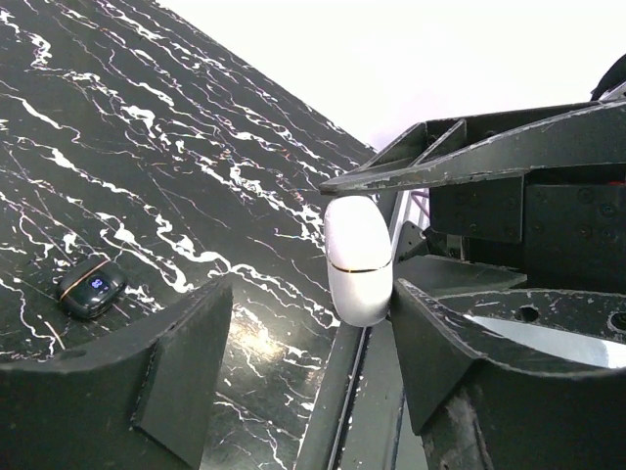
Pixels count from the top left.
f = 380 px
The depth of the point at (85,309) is 320 mm.
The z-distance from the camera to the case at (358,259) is 126 mm.
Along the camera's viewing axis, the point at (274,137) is 594 mm out.
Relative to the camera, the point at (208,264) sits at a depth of 417 mm.
